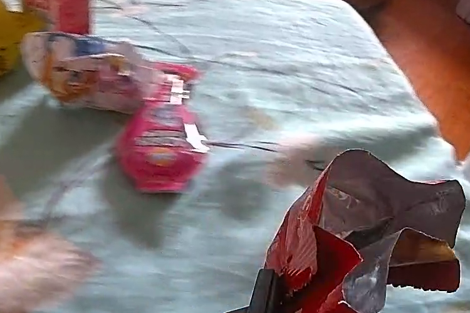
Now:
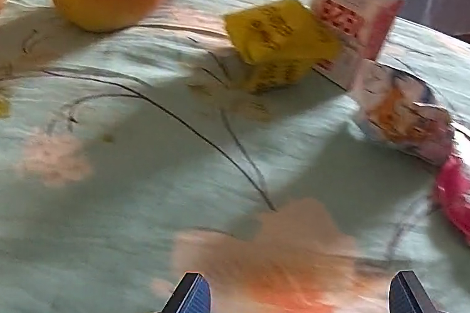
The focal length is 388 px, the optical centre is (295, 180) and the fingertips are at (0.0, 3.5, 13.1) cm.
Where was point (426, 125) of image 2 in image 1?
[83, 78]
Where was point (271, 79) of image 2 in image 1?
out of view
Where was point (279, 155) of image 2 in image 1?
out of view
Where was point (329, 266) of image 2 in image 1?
out of view
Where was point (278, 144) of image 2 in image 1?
out of view
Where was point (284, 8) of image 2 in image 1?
out of view
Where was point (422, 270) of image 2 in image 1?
[79, 224]
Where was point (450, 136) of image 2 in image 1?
[131, 81]
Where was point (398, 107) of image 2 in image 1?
[51, 69]
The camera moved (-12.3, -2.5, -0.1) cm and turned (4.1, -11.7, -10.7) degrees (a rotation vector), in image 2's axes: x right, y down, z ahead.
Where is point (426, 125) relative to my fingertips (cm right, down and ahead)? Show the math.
In image 1: (83, 78)
Lens distortion: too large to triangulate
Depth by eye ≈ 18.3 cm
Right of the camera ≈ 6.5 cm
Down from the camera ≈ -2.7 cm
From the fingertips = (right, down, depth) - fingertips = (6.5, -2.7, 18.3) - (0.0, 3.5, 13.1) = (6.5, -6.2, 5.2) cm
Between the fingers? no
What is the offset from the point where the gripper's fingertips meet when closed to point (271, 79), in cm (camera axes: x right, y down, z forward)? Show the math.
In image 1: out of view, so can't triangulate
Depth by eye ≈ 21.4 cm
Right of the camera ≈ -1.4 cm
Down from the camera ≈ -5.8 cm
From the fingertips = (right, down, depth) - fingertips = (-1.4, -5.8, 21.4) - (0.0, 3.5, 13.1) = (-1.4, -9.3, 8.3) cm
Between the fingers? no
